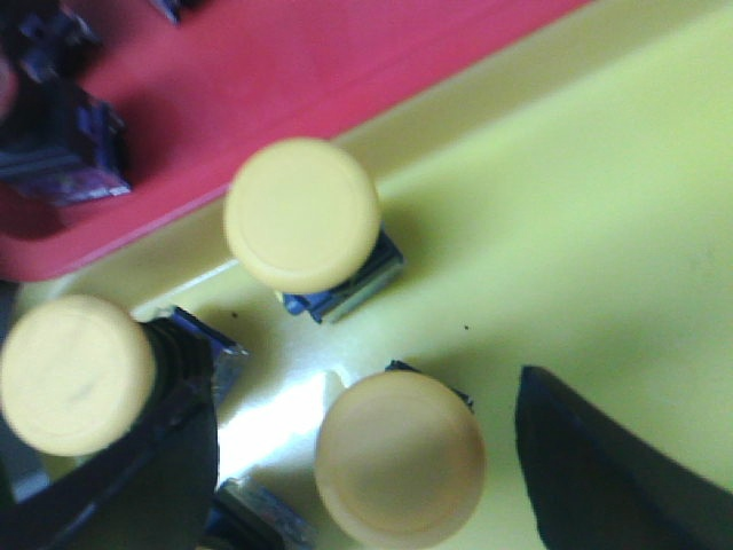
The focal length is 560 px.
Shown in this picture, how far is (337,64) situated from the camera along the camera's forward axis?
0.226 metres

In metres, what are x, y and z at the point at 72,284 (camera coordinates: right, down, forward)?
(-0.098, 0.008, 0.192)

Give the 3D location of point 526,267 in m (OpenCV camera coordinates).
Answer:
(0.059, 0.002, 0.206)

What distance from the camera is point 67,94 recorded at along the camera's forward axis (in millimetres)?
190

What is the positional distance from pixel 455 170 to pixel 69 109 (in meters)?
0.136

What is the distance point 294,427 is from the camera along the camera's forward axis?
8.00 inches

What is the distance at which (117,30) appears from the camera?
239mm

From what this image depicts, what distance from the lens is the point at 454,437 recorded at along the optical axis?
0.125 metres

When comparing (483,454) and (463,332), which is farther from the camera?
(463,332)

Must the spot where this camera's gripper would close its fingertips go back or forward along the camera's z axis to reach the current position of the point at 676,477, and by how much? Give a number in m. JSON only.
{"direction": "back", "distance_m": 0.042}

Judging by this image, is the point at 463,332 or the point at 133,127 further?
the point at 133,127

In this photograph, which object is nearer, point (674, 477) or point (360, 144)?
point (674, 477)

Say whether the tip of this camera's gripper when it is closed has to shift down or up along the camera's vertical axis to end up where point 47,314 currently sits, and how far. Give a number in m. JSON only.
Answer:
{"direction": "up", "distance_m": 0.019}

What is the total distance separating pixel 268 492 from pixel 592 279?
13.7cm

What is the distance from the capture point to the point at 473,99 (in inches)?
7.91

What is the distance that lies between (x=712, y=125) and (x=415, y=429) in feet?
0.551

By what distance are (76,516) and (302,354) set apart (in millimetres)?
141

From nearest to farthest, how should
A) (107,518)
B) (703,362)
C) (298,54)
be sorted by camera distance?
(107,518)
(703,362)
(298,54)

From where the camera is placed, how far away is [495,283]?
8.10 inches

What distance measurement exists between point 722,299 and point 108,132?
226 millimetres

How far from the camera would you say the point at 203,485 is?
0.103m

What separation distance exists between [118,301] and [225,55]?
107 millimetres

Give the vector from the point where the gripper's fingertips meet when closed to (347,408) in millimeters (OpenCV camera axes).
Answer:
(-7, 2, 13)

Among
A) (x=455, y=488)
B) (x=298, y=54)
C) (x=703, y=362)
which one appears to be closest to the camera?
(x=455, y=488)

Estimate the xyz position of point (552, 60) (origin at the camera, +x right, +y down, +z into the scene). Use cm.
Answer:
(6.7, -7.1, 20.1)

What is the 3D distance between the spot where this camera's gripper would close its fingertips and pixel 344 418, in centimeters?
1.5

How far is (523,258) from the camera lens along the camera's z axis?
20.6 centimetres
